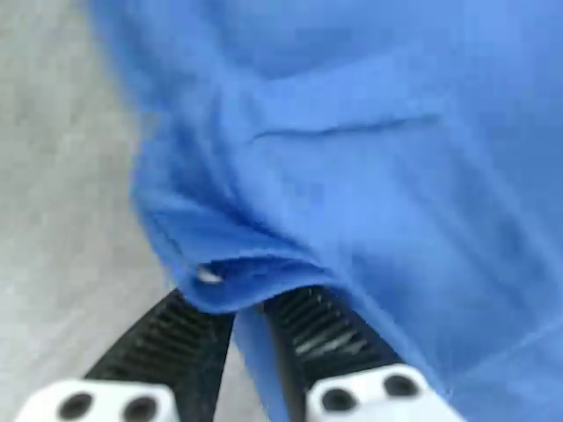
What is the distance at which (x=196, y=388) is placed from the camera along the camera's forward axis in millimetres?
84

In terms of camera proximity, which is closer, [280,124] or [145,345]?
[145,345]

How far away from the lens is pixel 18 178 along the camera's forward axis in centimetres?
12.1

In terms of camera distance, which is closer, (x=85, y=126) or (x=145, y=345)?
(x=145, y=345)

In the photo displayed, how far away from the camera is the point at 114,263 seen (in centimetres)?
13.4

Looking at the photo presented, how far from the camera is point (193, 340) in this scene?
0.092 meters

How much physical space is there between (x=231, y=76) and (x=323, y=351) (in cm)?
7.7

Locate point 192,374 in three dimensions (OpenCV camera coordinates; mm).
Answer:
(-17, 35, 82)

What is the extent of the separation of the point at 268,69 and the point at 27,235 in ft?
0.305

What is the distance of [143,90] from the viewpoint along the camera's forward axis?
0.111 m

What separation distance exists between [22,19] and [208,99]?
5.1cm

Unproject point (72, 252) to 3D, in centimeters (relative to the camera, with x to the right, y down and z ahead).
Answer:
(-6.7, 1.5, 13.2)

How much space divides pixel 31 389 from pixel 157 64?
0.139 meters

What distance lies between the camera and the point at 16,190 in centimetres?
12.3

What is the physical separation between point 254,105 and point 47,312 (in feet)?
0.342

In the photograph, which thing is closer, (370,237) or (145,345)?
(145,345)

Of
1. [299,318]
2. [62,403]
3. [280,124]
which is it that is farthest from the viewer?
[280,124]

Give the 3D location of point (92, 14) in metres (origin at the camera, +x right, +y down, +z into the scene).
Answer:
(-0.047, -0.049, 0.103)

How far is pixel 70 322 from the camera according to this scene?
0.145 m

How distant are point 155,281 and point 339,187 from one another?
0.231 ft

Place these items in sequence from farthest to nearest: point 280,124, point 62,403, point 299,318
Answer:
point 280,124 → point 299,318 → point 62,403

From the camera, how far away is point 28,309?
14.2cm

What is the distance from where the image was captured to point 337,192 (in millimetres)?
129
